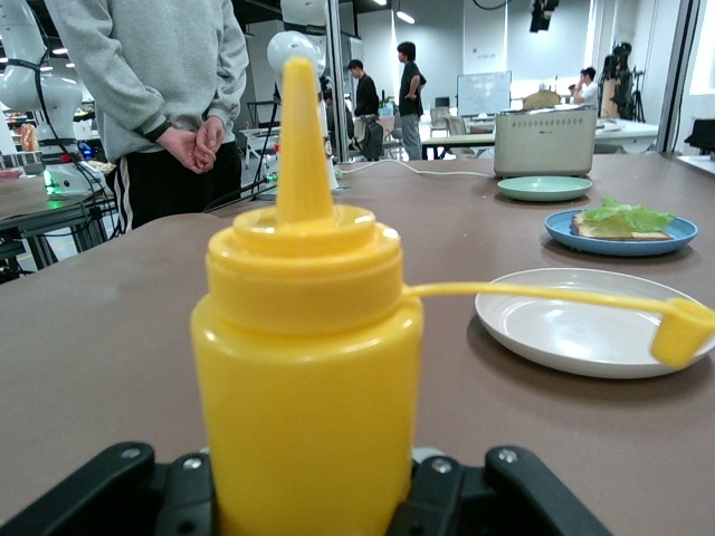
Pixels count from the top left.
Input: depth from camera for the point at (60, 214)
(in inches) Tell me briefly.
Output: 58.0 inches or so.
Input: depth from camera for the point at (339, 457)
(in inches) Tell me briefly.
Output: 3.4 inches or so.
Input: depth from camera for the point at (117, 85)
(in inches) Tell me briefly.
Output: 39.0 inches or so.
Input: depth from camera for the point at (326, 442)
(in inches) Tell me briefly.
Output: 3.3 inches or so.
